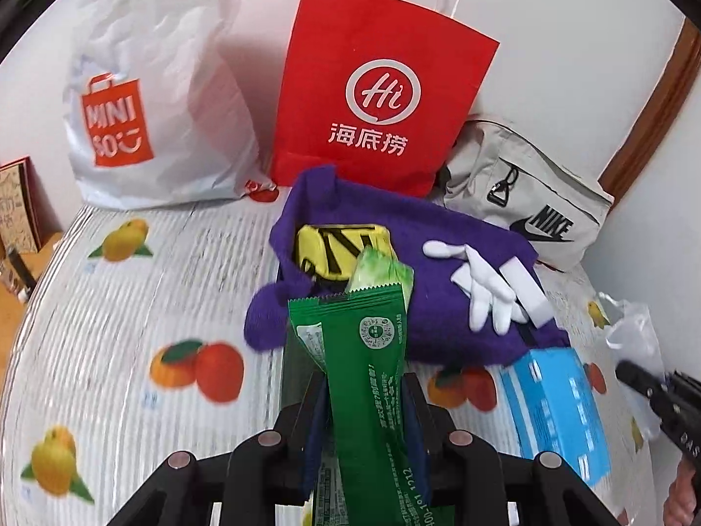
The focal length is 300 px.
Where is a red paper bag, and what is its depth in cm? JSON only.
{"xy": [383, 77], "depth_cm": 26.1}
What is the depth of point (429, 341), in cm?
25.3
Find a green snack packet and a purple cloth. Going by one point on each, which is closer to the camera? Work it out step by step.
Green snack packet: pixel (375, 268), depth ≈ 26.4 cm
Purple cloth: pixel (266, 326), depth ≈ 22.0 cm
Comparison: 22.0 < 26.4
Closer to the camera: purple cloth
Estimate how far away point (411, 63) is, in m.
0.248
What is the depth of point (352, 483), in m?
0.093
